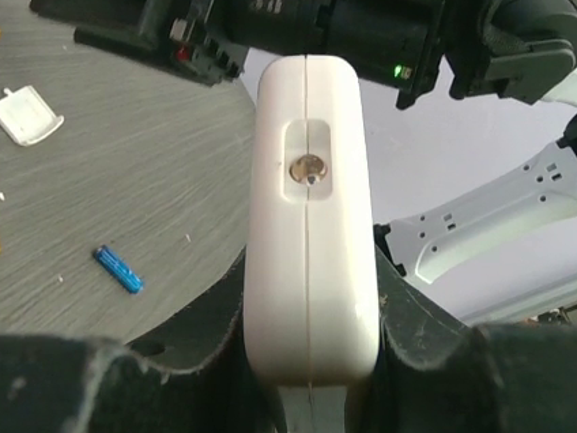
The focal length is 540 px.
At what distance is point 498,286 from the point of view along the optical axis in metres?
0.85

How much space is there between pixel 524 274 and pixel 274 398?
2.790ft

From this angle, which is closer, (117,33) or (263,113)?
(263,113)

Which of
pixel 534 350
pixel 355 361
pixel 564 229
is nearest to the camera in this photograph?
pixel 534 350

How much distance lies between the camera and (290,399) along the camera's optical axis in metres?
0.07

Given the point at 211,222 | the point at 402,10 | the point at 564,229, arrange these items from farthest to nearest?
the point at 564,229 > the point at 211,222 > the point at 402,10

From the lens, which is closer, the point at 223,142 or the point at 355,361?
the point at 355,361

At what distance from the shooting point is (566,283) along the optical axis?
81.4 centimetres

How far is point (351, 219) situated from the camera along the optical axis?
2.99 inches

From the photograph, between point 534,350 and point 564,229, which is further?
point 564,229

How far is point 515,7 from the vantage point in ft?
0.81

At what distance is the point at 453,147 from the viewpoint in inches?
32.14

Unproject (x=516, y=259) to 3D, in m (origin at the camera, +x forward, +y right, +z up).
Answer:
(0.829, 0.362, -0.068)

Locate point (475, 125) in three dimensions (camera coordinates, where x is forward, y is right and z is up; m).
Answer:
(0.798, 0.288, 0.139)

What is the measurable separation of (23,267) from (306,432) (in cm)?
29.2

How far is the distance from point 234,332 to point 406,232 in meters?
0.46

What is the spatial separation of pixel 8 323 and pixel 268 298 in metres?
0.29

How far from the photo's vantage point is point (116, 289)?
394 mm

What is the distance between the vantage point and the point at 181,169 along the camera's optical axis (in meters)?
0.54

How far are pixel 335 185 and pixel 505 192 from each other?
1.462 ft

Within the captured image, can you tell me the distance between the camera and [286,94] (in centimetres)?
8.8

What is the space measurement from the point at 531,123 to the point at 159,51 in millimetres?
671

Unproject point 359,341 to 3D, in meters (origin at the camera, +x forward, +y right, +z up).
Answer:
(0.069, 0.009, -0.016)
